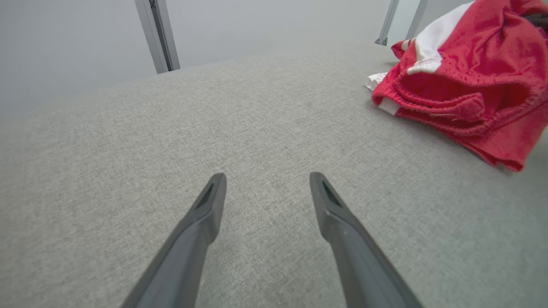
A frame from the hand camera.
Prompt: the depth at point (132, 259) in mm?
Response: 101 millimeters.

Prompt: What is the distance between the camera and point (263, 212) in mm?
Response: 124 millimeters.

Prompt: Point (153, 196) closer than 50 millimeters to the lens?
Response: Nope.

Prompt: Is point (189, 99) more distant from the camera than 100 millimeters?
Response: Yep.

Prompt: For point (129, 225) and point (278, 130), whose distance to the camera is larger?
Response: Point (278, 130).

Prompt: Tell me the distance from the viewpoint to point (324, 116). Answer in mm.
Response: 210 millimeters.

